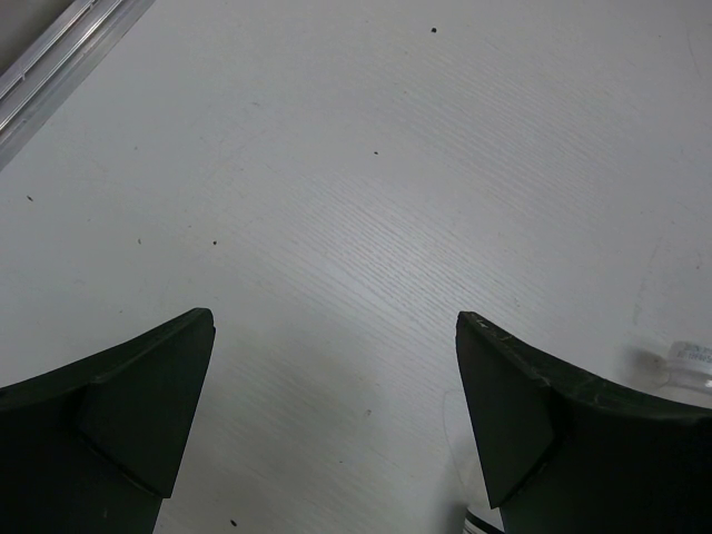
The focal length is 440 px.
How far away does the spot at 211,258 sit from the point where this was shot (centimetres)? It's 25.8 centimetres away.
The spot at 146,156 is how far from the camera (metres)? Its depth is about 0.263 metres.
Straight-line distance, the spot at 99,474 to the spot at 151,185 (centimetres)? About 21.0 centimetres.
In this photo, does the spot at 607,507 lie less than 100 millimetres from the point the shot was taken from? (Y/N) Y
